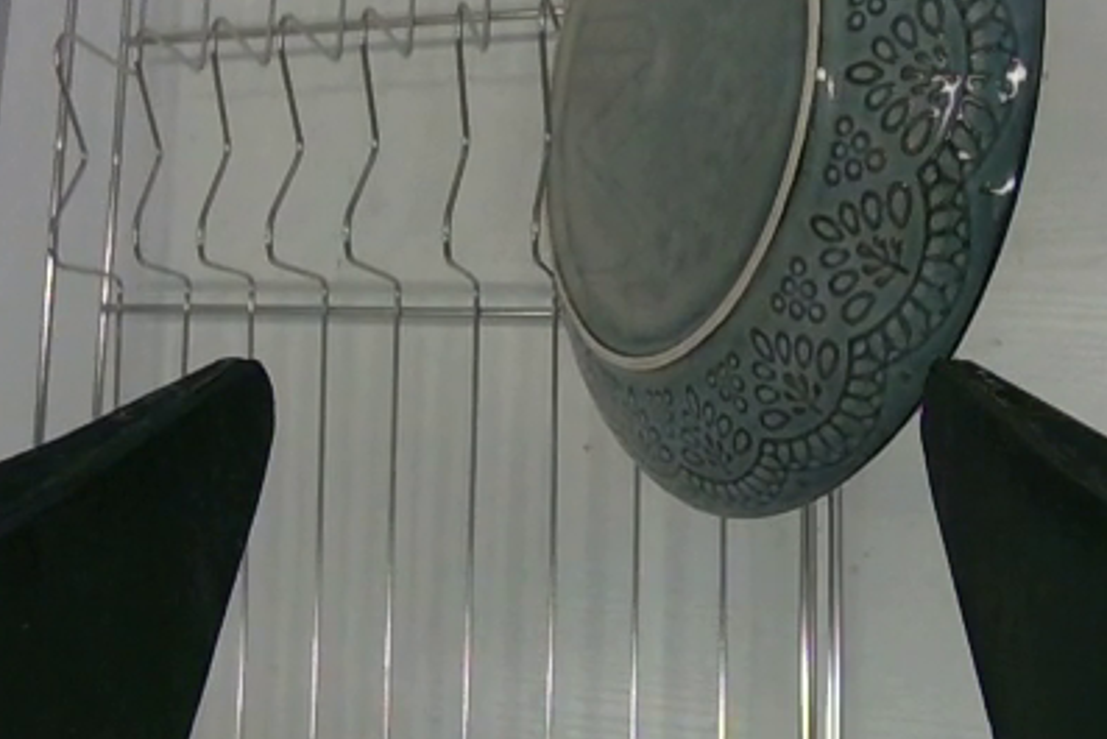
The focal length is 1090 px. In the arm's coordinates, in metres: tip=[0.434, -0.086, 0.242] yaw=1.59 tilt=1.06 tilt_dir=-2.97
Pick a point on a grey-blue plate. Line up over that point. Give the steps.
Grey-blue plate: at (796, 96)
Spot straight below the gripper: (725, 400)
Offset right in the picture ≈ 0.020 m
Offset up in the picture ≈ 0.061 m
Picture right, in the arm's axes = (cos(yaw), sin(yaw)) = (cos(1.59), sin(1.59)) = (-0.019, 1.000)
Picture up, in the arm's axes = (-sin(yaw), cos(yaw)) = (-1.000, -0.019)
Move = offset right × picture right + offset up × picture up = 0.020 × (-0.019, 1.000) + 0.061 × (-1.000, -0.019) = (-0.061, 0.019) m
Goal = tip + move = (0.434, -0.086) + (-0.061, 0.019) = (0.373, -0.067) m
Distance to move = √((-0.061)² + 0.019²) = 0.064 m
Lined up already (within 0.02 m)? 0.064 ≥ 0.02, so no
